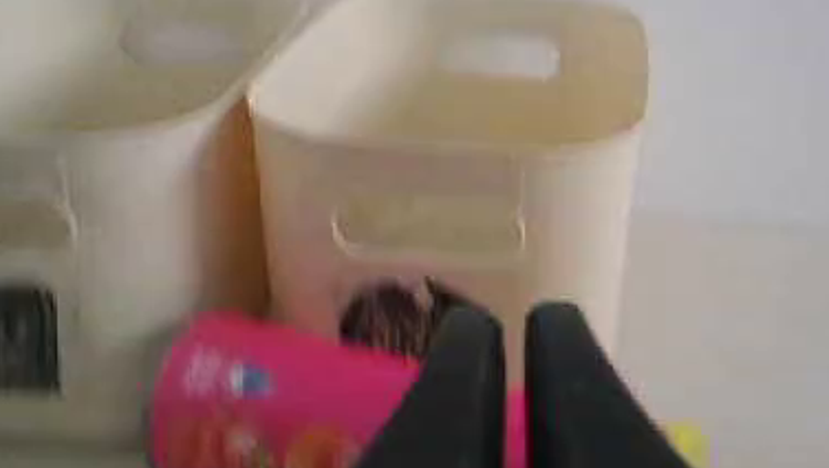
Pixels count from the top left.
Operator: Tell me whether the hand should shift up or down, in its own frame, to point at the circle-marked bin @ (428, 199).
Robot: down
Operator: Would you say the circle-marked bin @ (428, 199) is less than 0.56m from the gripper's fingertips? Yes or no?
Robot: yes
